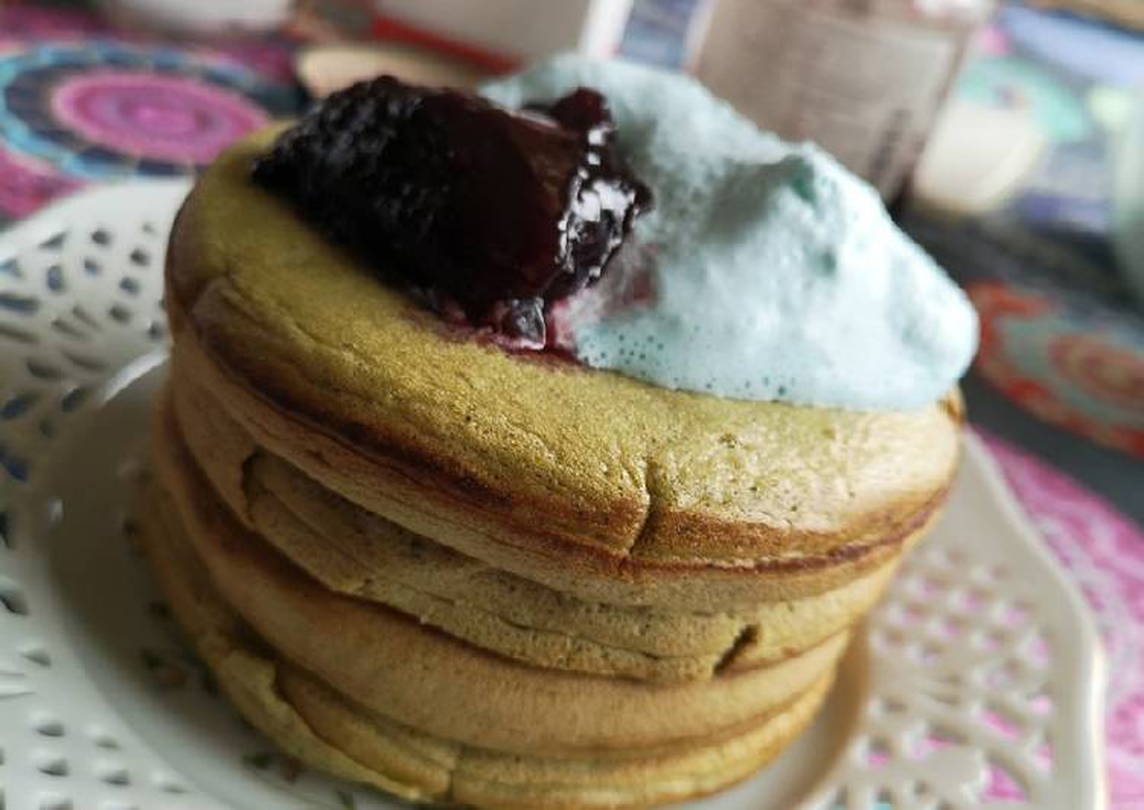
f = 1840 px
- the surface at 527,369 observed depth (cm): 24
- depth at the stack of pancakes (cm): 23
- the blueberry compote topping at 465,195 → the fluffy matcha pancake at 533,424 length (cm): 3
- distance from camera to the blueberry compote topping (cm): 24
- distance from camera to the fluffy matcha pancake at 533,424 (cm): 23
- the blue whipped cream distance from viewpoint (cm): 25
- the blue whipped cream at 756,261 / the stack of pancakes at 497,535 distance (cm): 6
